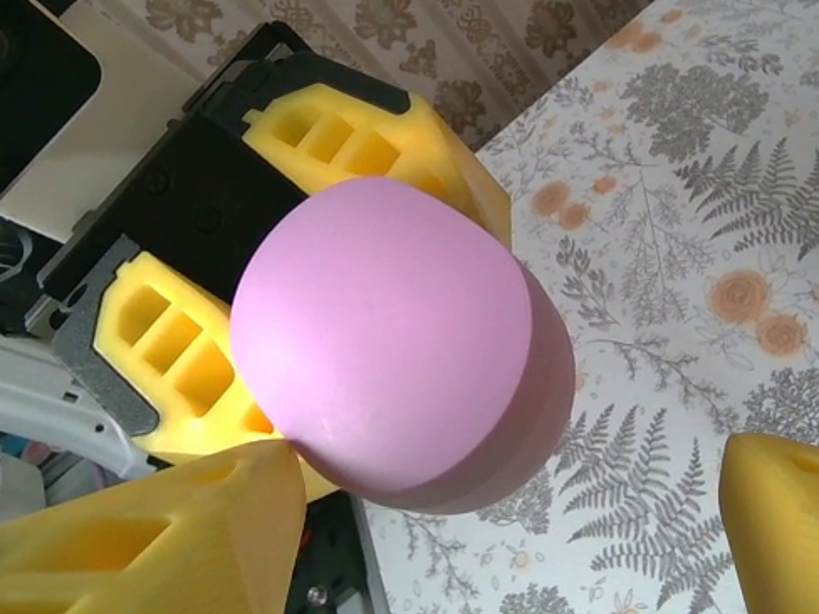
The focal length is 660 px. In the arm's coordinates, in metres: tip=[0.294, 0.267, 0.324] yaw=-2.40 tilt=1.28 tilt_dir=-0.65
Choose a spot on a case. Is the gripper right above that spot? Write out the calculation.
Case: at (383, 336)
Where the gripper would land: (513, 467)
Error right in the image ≈ -0.008 m
Error up in the image ≈ 0.012 m
Image right, in the arm's axes = (cos(yaw), sin(yaw)) = (cos(-2.40), sin(-2.40)) = (-0.737, -0.675)
Image up, in the arm's axes = (-sin(yaw), cos(yaw)) = (0.675, -0.737)
Move = error right · image right + error up · image up = -0.008 · (-0.737, -0.675) + 0.012 · (0.675, -0.737) = (0.014, -0.003) m
Goal = tip + move = (0.294, 0.267) + (0.014, -0.003) = (0.308, 0.264) m
Length of the move = √(0.014² + (-0.003)²) = 0.014 m
Lined up (within 0.02 m)? 0.014 < 0.02, so yes
